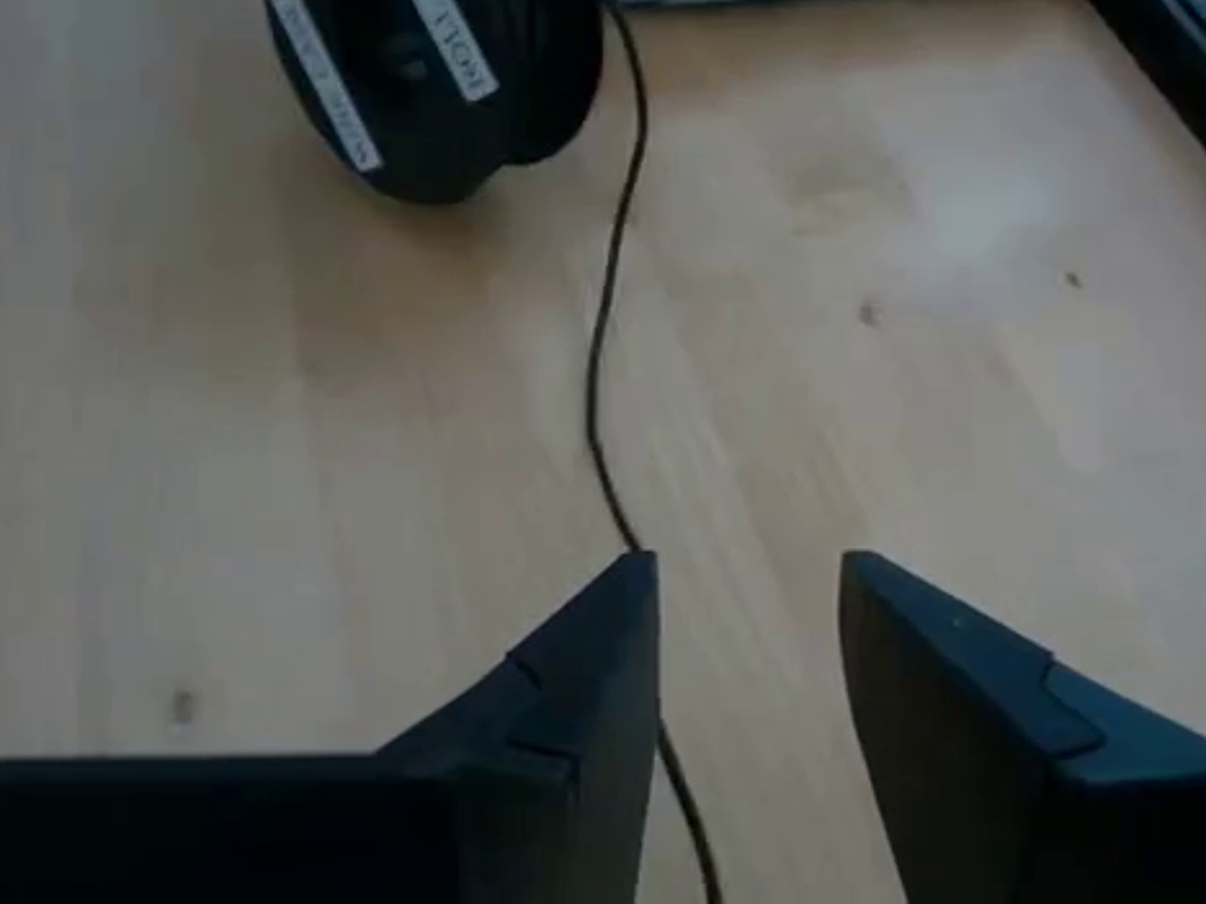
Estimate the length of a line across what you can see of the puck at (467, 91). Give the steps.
Physical size ≈ 6.6 cm
Edges: (295, 91), (593, 91)
Apparent size = 593 − 295 = 298 px
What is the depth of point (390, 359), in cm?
18.8
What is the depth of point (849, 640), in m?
0.10
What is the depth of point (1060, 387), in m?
0.23
